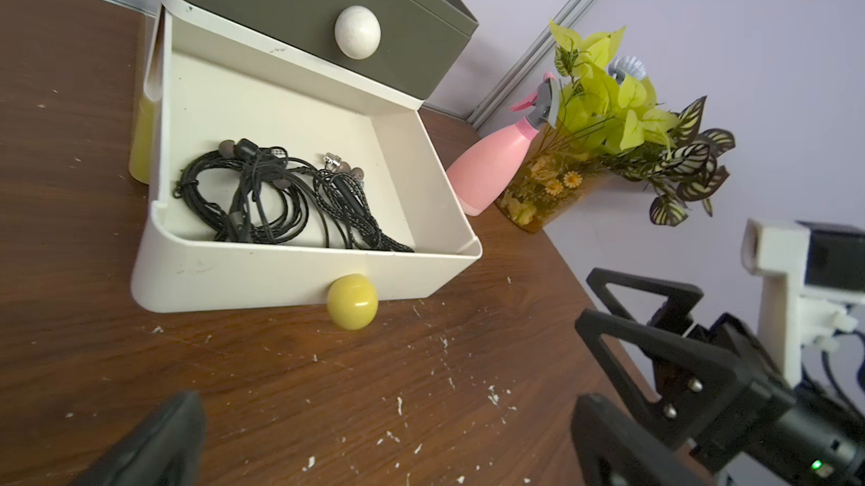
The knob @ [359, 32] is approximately 3 cm in width.
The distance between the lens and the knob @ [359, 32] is 22 cm.
